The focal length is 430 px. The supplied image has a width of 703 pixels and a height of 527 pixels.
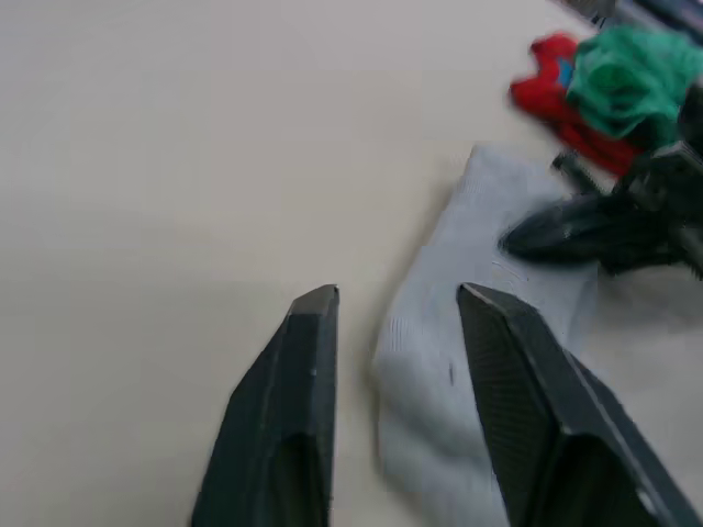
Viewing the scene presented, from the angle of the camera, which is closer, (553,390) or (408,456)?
(553,390)

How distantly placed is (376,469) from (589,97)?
0.311 meters

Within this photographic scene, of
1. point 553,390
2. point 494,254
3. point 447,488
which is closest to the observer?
point 553,390

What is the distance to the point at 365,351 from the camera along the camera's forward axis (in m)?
0.148

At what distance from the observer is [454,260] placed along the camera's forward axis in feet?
0.626

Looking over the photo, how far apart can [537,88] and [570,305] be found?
210mm

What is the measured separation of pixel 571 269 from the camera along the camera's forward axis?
0.215m

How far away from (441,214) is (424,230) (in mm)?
16

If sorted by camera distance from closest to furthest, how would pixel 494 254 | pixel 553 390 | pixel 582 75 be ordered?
pixel 553 390 → pixel 494 254 → pixel 582 75

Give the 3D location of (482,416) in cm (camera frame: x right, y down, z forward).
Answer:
(2.5, 3.0, 8.3)

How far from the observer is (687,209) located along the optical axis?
19.5 cm

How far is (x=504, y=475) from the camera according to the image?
2.80 inches

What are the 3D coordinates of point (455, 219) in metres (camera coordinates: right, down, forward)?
(0.050, -0.021, 0.209)

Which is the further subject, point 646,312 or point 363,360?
point 646,312

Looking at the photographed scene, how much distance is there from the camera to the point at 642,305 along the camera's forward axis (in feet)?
0.764

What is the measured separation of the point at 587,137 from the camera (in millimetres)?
330

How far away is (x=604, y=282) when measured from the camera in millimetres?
231

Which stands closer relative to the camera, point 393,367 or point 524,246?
point 393,367

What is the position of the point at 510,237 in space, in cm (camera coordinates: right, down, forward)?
(7.7, -1.2, 21.0)

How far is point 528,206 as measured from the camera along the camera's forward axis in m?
0.227

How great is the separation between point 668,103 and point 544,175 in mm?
133

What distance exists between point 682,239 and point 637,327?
0.166ft

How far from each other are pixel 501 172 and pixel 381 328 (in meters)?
0.132
